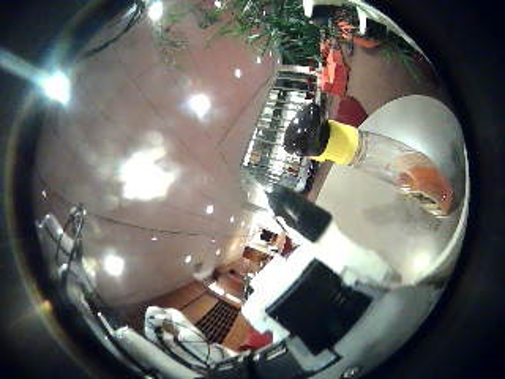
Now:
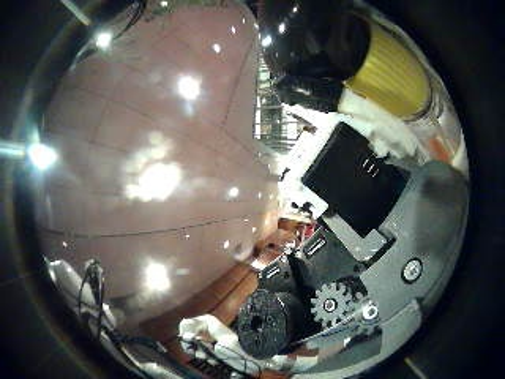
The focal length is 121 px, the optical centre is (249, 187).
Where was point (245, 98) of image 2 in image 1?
[245, 126]
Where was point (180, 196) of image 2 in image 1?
[161, 198]
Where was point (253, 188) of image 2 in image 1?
[228, 211]
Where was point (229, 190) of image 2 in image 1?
[206, 206]
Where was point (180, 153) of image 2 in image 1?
[174, 157]
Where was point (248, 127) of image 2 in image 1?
[240, 153]
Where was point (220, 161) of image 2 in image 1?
[205, 177]
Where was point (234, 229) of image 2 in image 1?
[200, 246]
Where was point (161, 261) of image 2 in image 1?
[124, 255]
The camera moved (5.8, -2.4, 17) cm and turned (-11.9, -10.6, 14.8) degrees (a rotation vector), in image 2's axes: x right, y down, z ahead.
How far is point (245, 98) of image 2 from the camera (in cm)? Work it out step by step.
In image 1: (245, 126)
Lens distortion: too large to triangulate
Estimated depth ≈ 326.6 cm
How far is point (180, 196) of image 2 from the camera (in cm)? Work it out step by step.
In image 1: (161, 198)
Lens distortion: too large to triangulate
Estimated depth ≈ 213.1 cm
